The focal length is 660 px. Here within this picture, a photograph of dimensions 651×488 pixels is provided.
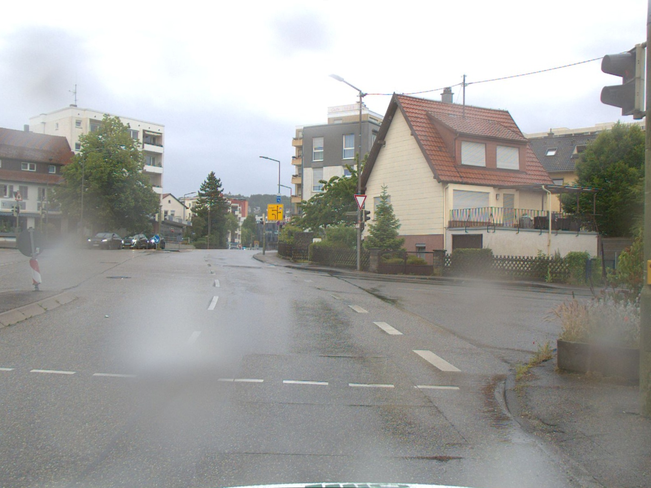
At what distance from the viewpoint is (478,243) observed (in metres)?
31.1

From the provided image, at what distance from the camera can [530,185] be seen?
32.2 meters

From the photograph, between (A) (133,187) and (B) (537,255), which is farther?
(A) (133,187)

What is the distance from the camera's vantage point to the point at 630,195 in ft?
127

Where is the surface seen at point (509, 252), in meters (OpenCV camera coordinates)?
(8.54, 0.38, 30.57)

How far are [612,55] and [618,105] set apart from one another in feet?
1.52

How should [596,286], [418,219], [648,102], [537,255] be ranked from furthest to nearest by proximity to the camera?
[418,219], [537,255], [596,286], [648,102]

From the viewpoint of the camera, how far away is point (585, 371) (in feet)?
23.7

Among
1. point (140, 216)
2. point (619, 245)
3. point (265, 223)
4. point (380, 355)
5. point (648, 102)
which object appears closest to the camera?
point (648, 102)

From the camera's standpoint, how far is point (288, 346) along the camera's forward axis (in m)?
9.37

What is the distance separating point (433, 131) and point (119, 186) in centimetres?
4512

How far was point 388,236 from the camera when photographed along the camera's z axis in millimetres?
32202

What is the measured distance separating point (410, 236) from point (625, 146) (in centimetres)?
1522

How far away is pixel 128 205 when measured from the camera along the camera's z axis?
2820 inches

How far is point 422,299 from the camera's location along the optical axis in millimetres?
16980

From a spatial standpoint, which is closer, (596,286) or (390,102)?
(596,286)

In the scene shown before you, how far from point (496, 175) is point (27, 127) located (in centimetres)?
6404

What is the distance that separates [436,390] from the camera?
22.2ft

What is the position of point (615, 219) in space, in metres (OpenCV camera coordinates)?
(18.05, -1.45, 40.99)

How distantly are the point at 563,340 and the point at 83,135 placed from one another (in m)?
73.3

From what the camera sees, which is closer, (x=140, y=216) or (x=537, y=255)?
(x=537, y=255)

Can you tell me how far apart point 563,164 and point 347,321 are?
4623 cm

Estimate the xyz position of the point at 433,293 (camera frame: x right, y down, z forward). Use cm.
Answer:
(310, 137, 1893)
